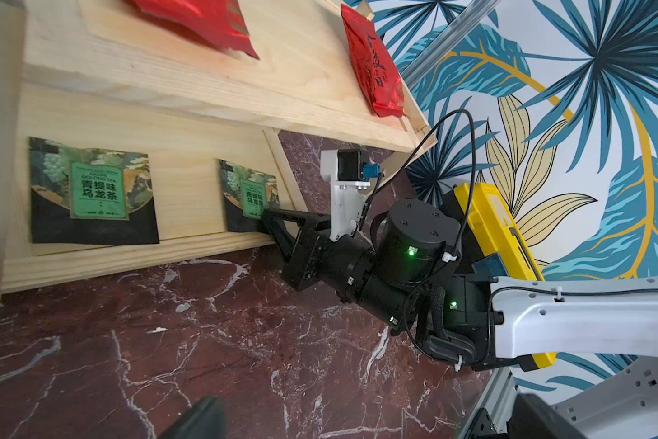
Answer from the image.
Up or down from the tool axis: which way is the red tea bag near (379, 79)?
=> Up
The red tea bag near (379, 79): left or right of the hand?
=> Right
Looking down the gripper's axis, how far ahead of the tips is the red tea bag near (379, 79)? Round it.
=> Approx. 9 in
